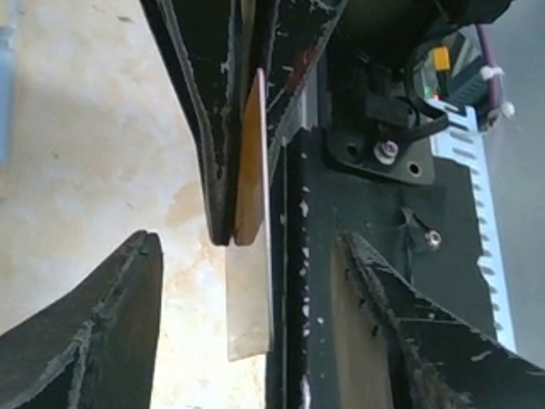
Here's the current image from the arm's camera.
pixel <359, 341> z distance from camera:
107 millimetres.
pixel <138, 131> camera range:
350 millimetres.
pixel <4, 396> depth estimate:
71 millimetres.
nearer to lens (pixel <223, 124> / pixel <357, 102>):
Pixel <223, 124>.
